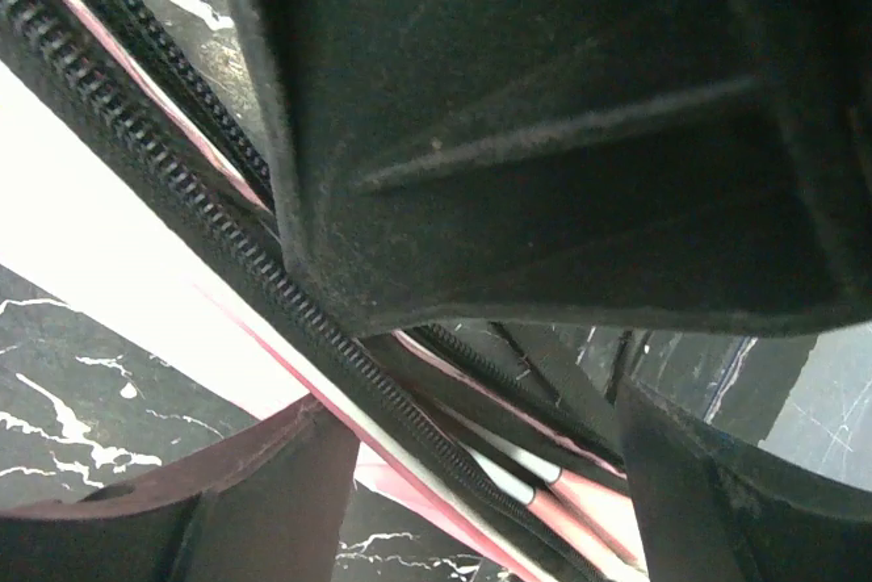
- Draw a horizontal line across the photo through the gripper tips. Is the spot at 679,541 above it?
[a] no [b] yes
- [a]
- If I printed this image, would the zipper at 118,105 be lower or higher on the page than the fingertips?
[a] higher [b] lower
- [a]
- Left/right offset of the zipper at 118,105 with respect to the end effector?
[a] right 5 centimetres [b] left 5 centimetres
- [b]
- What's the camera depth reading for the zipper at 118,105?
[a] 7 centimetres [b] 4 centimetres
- [a]
